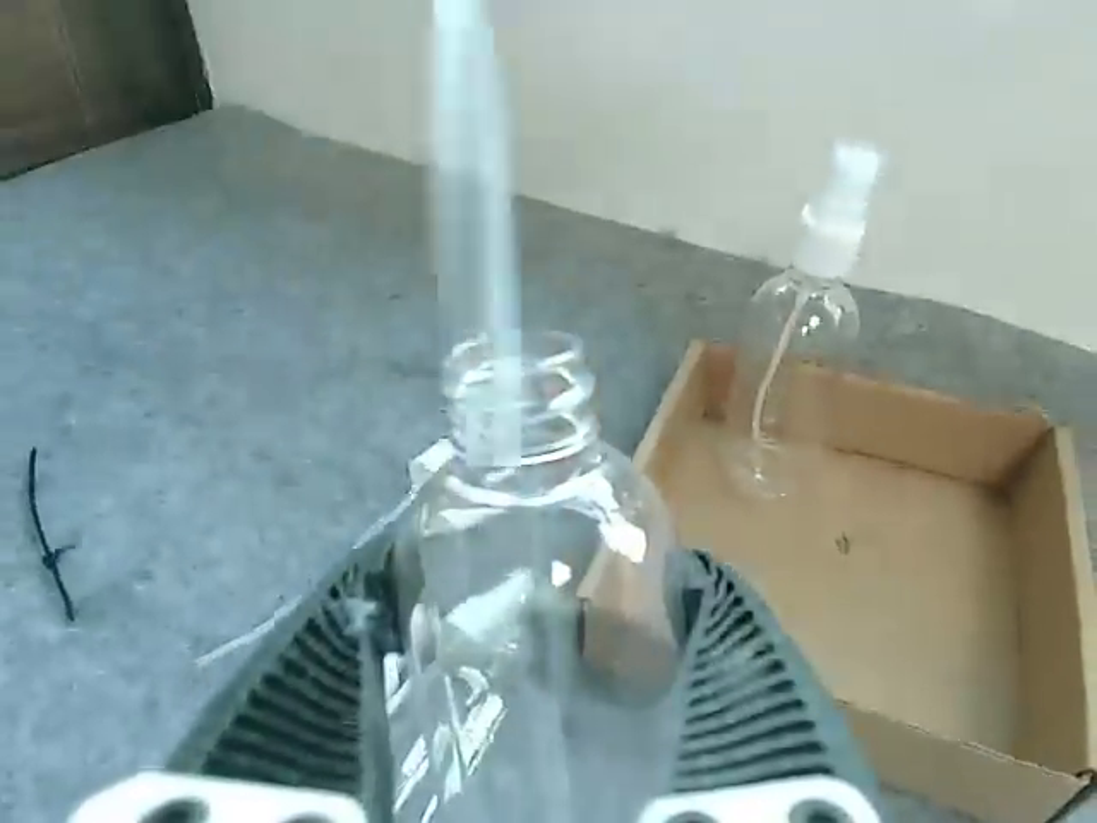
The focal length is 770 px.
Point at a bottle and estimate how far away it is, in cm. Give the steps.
Pixel: (801, 318)
Opposite edges: (751, 301), (856, 337)
Size in the image = sqrt((856 - 751)**2 + (337 - 301)**2) = 111 px
True size ~ 4.0 cm
Depth = focal length * true size / size in the image = 770 * 4.0 / 111 = 27.7 cm
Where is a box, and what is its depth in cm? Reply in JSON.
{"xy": [923, 570], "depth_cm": 30.3}
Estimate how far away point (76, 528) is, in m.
0.32
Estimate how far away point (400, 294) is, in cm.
45.9
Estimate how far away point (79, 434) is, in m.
0.36
